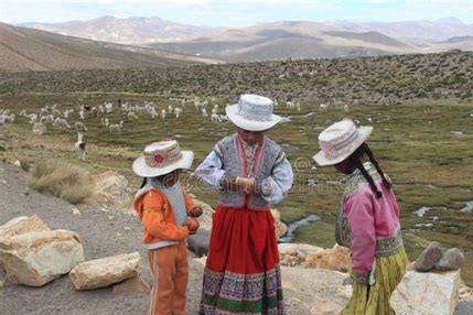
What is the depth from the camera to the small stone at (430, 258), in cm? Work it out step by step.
Edge pixels: (439, 242), (419, 271)
Actual size parallel to the image plane ≈ 28.2 cm
Size in pixels = √((439 − 419)² + (271 − 242)²) = 35 px
Focal length ≈ 610 px
Depth = focal length × actual size / size in pixels = 610 × 28.2 / 35 = 491.5 cm
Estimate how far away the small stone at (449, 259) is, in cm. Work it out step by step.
Edge pixels: (435, 264), (463, 264)
Actual size parallel to the image plane ≈ 22.3 cm
Size in pixels = 463 − 435 = 28 px
Depth = focal length × actual size / size in pixels = 610 × 22.3 / 28 = 485.8 cm
